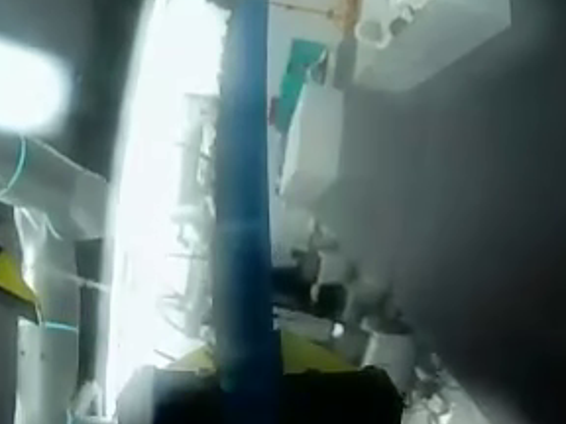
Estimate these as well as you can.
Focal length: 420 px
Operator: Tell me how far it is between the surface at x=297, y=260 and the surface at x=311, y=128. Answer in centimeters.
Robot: 263.7 centimeters.
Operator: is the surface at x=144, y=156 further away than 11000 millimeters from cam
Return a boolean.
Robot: False
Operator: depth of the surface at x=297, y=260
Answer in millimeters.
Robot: 3825 millimeters.
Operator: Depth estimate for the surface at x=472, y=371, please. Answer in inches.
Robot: 15.5 inches.
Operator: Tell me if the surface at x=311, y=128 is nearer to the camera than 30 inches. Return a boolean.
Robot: False
